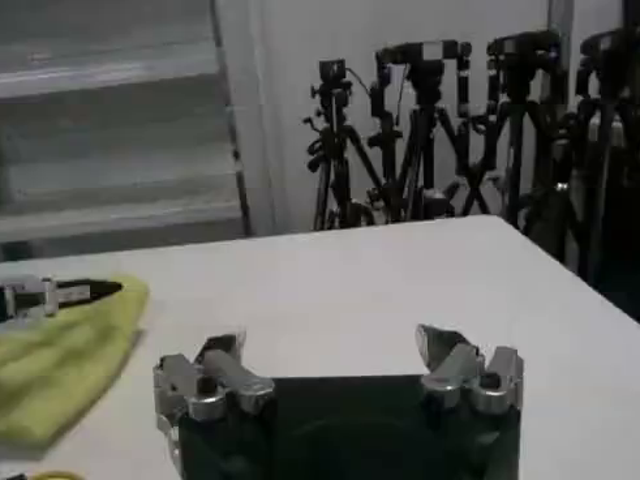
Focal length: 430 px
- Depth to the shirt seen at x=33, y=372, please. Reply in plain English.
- The shirt seen at x=33, y=372 has a depth from the camera of 0.37 metres.
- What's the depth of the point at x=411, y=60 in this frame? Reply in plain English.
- The estimated depth of the point at x=411, y=60 from the camera is 1.18 metres.
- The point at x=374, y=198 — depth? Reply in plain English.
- The range from the camera to the point at x=374, y=198 is 1.26 metres.
